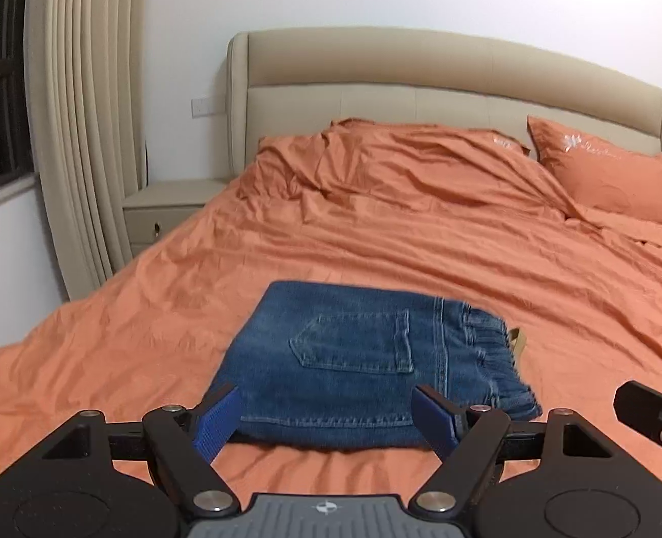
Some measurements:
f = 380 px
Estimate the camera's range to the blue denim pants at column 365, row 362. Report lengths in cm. 38.0 cm.
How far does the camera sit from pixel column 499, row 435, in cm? 8.1 cm.
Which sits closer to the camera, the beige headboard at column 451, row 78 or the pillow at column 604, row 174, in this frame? The pillow.
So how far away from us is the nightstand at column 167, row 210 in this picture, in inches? 51.2 in.
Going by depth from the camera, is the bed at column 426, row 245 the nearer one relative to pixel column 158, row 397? No.
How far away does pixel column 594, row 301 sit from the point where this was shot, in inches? 21.7 in.
